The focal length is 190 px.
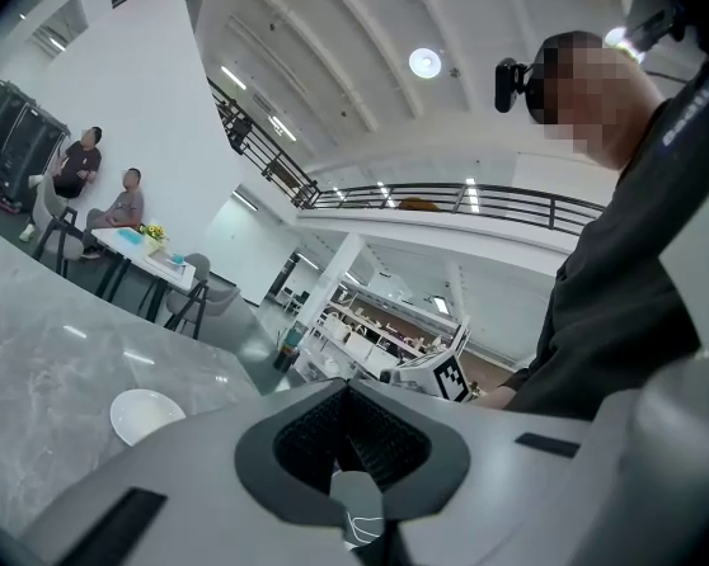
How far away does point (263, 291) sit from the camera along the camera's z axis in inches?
225.83

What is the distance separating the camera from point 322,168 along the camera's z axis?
6.022 m

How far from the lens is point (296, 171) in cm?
522.6

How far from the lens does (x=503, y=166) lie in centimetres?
380.3

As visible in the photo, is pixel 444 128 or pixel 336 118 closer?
pixel 444 128

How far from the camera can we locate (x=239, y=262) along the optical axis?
16.531 feet

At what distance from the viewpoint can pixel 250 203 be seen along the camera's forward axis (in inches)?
186.62

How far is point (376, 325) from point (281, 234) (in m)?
4.725

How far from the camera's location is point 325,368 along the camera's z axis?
234.1 cm

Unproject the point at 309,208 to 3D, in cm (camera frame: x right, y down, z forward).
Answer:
(-124.9, -209.4, 507.8)

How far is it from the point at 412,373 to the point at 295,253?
6.106m

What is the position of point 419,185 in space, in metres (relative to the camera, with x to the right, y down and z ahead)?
(1.166, -1.715, 3.109)

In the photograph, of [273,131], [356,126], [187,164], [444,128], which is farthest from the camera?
[273,131]

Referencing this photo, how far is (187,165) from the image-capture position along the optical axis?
1.870 m

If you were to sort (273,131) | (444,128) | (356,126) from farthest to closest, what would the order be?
(273,131) → (356,126) → (444,128)

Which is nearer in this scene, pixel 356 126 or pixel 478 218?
pixel 478 218

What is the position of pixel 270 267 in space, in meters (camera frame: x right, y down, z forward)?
(-2.667, -0.509, 5.712)

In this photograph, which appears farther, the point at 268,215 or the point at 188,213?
the point at 268,215

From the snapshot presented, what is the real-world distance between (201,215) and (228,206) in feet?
9.114

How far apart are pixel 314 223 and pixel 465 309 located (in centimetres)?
387.7

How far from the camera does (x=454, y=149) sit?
11.767ft

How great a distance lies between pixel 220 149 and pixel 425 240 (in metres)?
3.234

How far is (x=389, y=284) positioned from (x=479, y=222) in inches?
52.42
